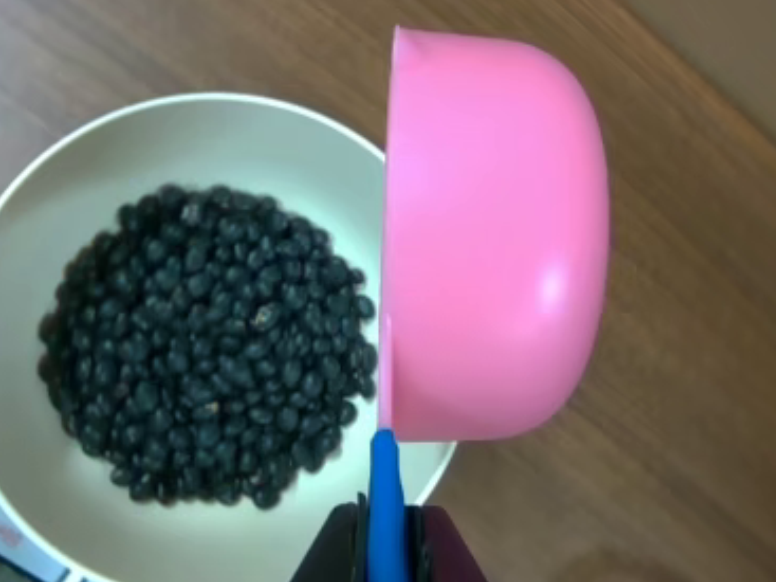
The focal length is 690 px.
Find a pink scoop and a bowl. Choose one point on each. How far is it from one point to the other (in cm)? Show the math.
Pink scoop: pixel (495, 248), depth ≈ 10.7 cm
Bowl: pixel (195, 551), depth ≈ 24.1 cm
Difference in the image plane ≈ 13.1 cm
Depth difference = 24.1 - 10.7 = 13.4 cm
Total distance = sqrt(difference in the image plane^2 + depth difference^2) = sqrt(13.1^2 + 13.4^2) = 18.7 cm
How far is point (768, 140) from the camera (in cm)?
44.7
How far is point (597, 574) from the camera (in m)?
0.361
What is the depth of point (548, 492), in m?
0.360
